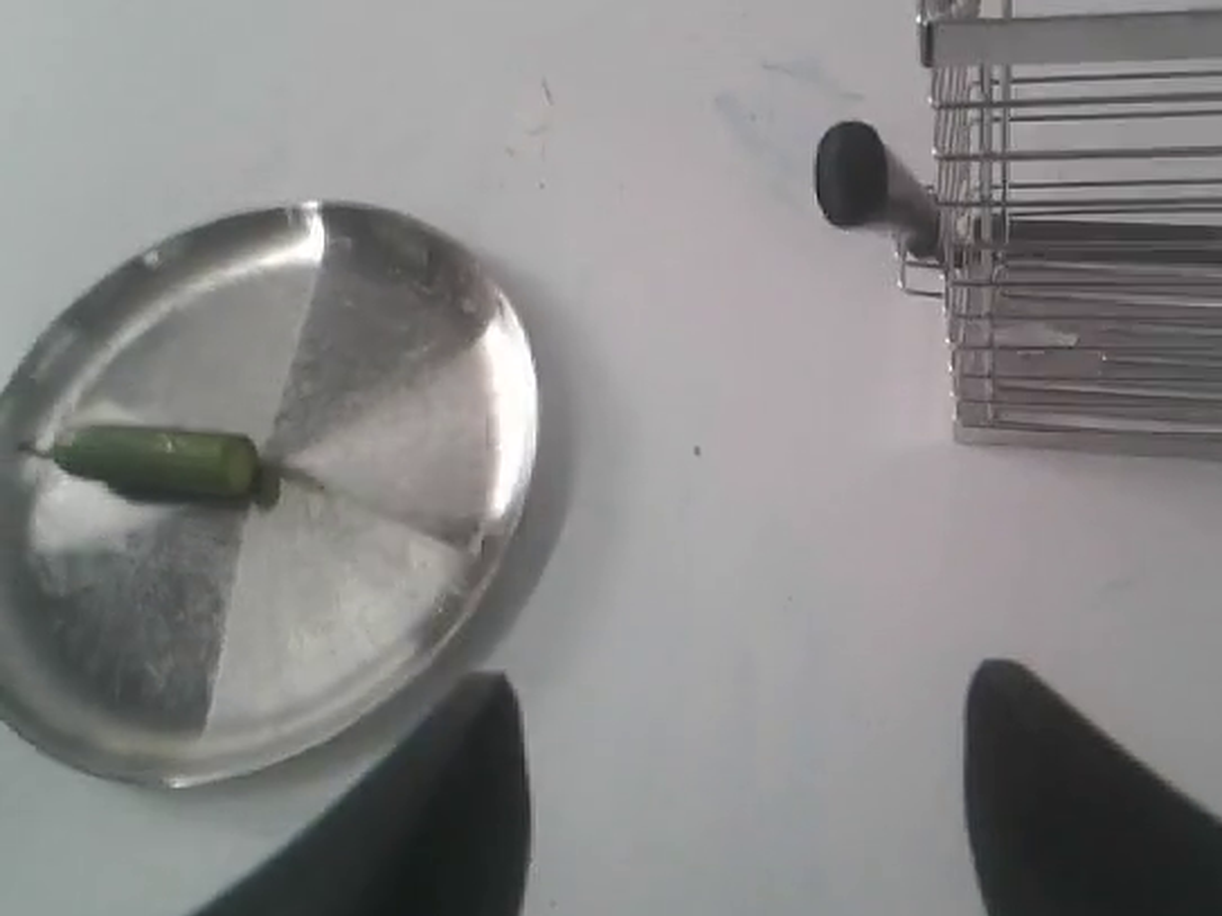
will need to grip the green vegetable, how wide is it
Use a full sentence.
The estimated width of the green vegetable is 31 mm.
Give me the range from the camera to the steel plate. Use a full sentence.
The camera's distance to the steel plate comes out to 474 mm.
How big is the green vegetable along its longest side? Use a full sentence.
The longest visible dimension of the green vegetable is 101 mm.
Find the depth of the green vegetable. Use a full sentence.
Relative to the camera, the green vegetable sits at a depth of 473 mm.
